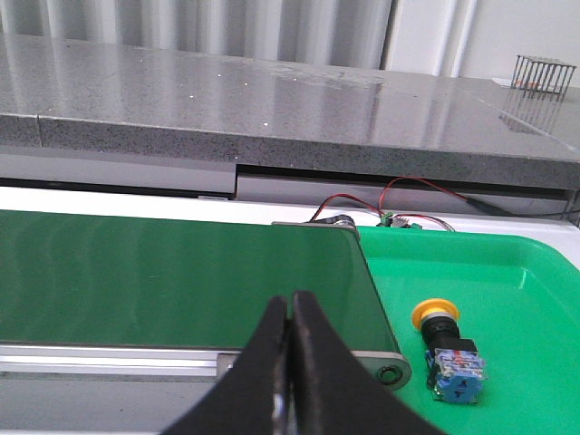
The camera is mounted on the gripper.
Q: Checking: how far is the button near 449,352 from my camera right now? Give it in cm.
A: 32.7 cm
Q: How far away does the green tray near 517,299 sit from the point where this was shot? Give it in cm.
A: 43.8 cm
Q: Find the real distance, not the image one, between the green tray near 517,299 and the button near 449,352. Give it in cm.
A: 15.6 cm
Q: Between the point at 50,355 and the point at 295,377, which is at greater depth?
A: The point at 50,355
